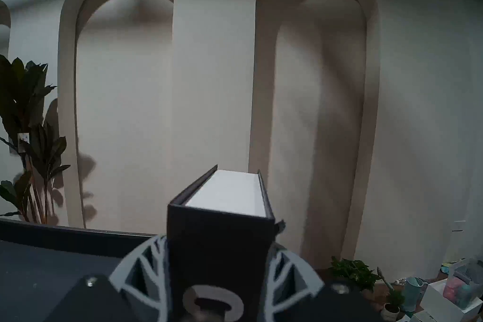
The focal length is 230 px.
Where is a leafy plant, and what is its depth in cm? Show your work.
Pixel: (352, 270)
Opposite edges: (331, 259), (374, 283)
Apparent size = √((374 - 331)² + (283 - 259)²) = 49 px
Real size ≈ 30.6 cm
Distance = focal length · real size / apparent size = 230 · 30.6 / 49 = 143.6 cm
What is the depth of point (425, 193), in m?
1.388
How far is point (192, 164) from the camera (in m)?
1.474
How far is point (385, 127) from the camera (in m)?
1.326
